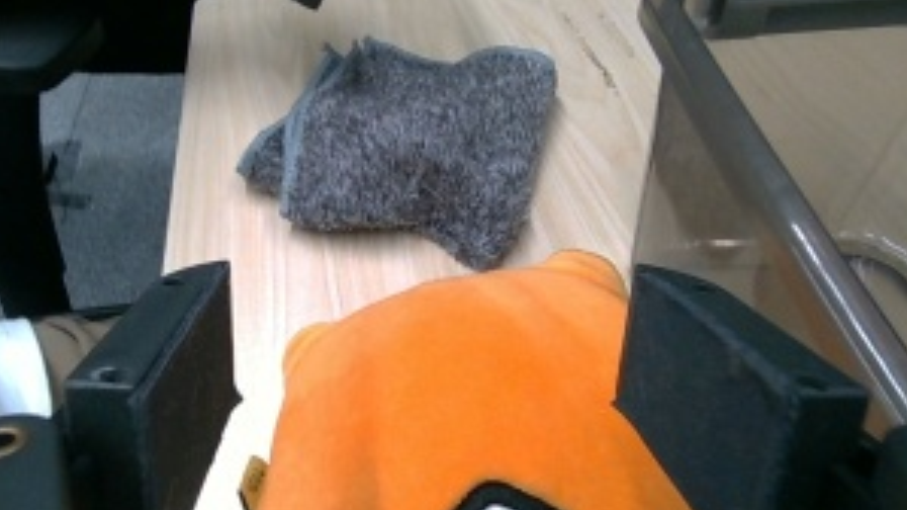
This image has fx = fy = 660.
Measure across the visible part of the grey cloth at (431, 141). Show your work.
True size ≈ 12.7 cm
Edge pixels: (293, 108), (534, 167)
Apparent size = √((534 - 293)² + (167 - 108)²) = 248 px
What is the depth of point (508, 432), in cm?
13.7
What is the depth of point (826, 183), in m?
0.287
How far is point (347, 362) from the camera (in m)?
0.177
